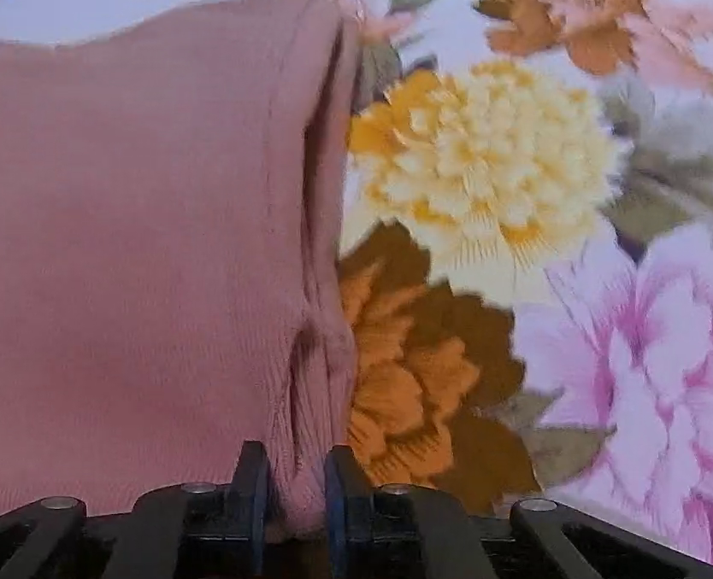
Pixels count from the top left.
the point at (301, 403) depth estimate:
14 centimeters
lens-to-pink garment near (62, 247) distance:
18 centimeters
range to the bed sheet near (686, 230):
20 centimeters
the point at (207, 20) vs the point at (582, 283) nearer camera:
the point at (582, 283)
